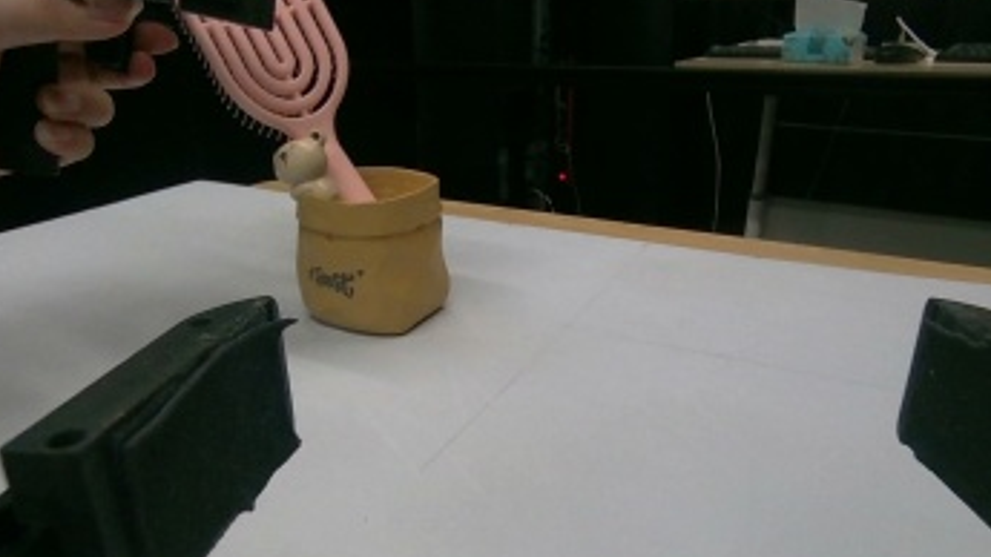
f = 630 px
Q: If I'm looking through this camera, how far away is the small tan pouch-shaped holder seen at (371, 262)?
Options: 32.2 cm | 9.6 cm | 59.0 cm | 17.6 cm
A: 32.2 cm
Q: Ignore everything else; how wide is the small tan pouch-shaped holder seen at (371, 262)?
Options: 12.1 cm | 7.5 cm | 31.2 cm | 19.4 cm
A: 7.5 cm
